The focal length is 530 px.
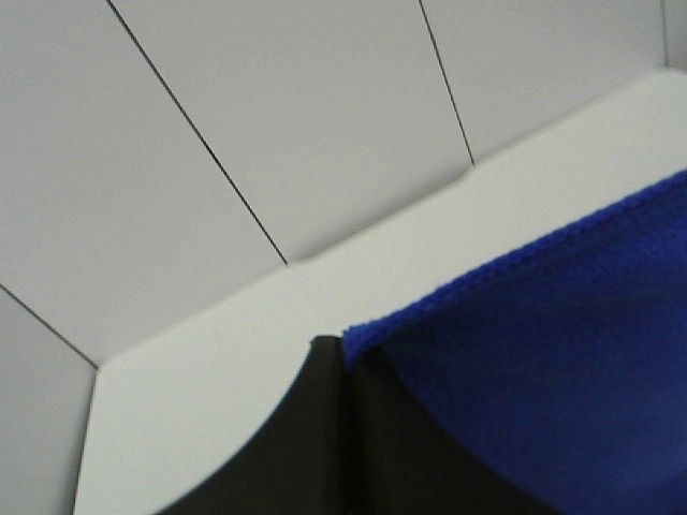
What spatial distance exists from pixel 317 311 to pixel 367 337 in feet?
2.37

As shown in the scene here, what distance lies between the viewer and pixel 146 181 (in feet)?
2.66

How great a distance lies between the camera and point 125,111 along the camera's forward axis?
0.75 meters

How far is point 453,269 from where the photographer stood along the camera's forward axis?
76.7 centimetres

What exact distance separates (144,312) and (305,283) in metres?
0.29

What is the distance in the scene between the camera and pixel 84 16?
67.7 cm

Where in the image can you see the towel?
(536, 397)

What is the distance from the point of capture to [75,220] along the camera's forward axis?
31.85 inches

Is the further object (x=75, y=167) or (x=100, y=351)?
(x=100, y=351)

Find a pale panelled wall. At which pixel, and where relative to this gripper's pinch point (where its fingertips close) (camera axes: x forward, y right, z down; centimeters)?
(268, 108), offset (68.7, -11.1, -22.2)

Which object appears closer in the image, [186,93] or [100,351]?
[186,93]

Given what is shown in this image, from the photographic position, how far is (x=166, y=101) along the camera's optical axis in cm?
75.6

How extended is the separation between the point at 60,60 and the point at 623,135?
2.661 ft

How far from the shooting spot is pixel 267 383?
29.76 inches

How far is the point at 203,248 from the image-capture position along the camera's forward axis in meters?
0.90

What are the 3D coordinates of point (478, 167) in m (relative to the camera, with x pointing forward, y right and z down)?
(0.918, 0.236, -0.115)

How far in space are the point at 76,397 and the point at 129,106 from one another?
0.49 meters

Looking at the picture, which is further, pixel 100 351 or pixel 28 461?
pixel 100 351

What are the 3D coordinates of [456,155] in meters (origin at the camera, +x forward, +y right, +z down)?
(0.947, 0.206, -0.141)
